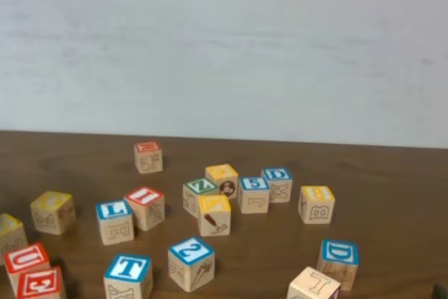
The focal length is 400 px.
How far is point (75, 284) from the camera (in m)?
0.339
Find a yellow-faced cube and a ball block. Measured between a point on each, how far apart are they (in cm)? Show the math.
Yellow-faced cube: at (52, 206), depth ≈ 38.5 cm
Ball block: at (128, 279), depth ≈ 30.4 cm
Gap across the image ≈ 10.9 cm
Depth gap = 38.5 − 30.4 = 8.1 cm
Straight-line distance = √(gap across the image² + depth gap²) = √(10.9² + 8.1²) = 13.6 cm
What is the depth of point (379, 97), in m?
0.597
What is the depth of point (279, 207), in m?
0.463
